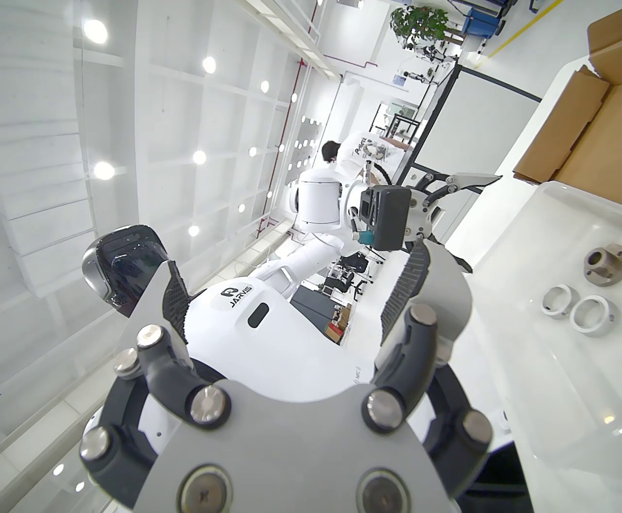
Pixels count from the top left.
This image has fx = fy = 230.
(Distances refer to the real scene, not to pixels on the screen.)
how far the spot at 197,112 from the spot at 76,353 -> 5.33 metres
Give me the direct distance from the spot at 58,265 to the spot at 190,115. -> 3.33 metres
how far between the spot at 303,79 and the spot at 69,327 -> 7.90 metres
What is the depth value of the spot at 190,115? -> 4.23 metres
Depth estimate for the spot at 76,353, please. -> 4.54 metres
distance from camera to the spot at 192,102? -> 4.14 metres
